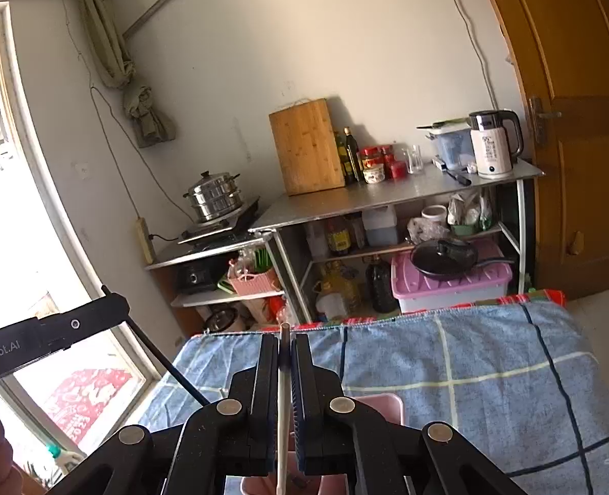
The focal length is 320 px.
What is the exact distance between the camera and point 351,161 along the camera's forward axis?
1.48 metres

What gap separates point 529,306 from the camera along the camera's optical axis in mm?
428

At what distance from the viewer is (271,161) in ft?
5.36

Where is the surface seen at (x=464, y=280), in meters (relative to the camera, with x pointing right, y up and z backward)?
(0.663, -0.125, -1.173)

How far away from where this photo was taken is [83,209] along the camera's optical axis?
118.9 cm

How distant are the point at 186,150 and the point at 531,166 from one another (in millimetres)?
1752

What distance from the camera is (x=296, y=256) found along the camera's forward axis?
1.46 meters

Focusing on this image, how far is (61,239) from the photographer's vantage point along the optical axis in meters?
1.12

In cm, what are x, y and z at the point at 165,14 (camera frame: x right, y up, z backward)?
(-77.5, 139.5, -133.3)

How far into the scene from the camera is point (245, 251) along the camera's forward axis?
1.44 metres

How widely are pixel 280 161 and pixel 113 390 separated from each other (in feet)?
5.79

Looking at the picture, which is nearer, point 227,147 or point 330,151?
point 330,151

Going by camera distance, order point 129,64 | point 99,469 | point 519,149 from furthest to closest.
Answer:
1. point 129,64
2. point 519,149
3. point 99,469

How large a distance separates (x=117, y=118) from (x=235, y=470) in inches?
71.96

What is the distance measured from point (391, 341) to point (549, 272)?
1.22 metres

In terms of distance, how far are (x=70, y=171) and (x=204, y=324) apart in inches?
44.76

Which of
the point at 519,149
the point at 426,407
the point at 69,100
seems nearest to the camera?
the point at 426,407

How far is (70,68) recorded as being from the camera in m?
1.08

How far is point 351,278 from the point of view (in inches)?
65.40

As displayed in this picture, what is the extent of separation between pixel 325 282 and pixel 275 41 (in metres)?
1.26

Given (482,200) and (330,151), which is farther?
(330,151)

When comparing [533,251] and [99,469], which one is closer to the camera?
[99,469]

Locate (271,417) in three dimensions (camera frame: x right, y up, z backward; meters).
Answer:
(-0.008, -0.047, -0.077)
